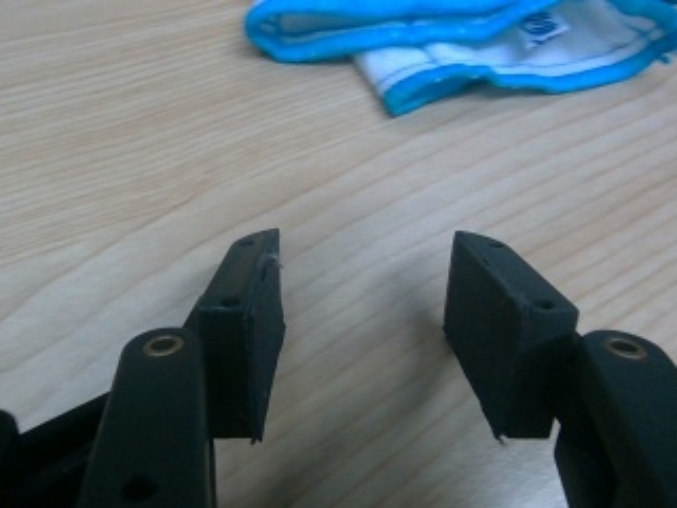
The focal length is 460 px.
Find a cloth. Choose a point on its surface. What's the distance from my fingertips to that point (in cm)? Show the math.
Where the fingertips would meet: pixel (364, 262), depth ≈ 11.2 cm
Cloth: pixel (424, 47), depth ≈ 14.3 cm
Forward = object depth - fingertip depth = 14.3 - 11.2 = 3.1 cm
Right of the fingertips ≈ 2.2 cm
Down from the fingertips ≈ -6.7 cm
Straight-line distance = √(forward² + right² + down²) = √(3.1² + 2.2² + (-6.7)²) = 7.7 cm
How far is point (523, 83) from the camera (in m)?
0.144
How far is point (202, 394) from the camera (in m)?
0.060
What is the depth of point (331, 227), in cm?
12.2
